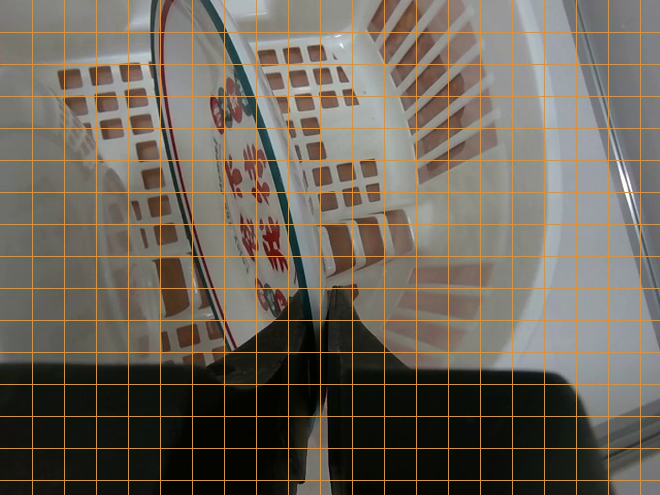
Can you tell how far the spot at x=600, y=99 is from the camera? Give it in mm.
About 459 millimetres.
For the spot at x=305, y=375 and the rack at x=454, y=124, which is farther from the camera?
The rack at x=454, y=124.
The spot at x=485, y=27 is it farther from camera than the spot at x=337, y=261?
No.
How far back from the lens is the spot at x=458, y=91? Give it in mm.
About 275 millimetres.
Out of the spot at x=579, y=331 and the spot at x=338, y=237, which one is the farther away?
The spot at x=579, y=331.
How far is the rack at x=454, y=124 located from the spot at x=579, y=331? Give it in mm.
About 258 millimetres.
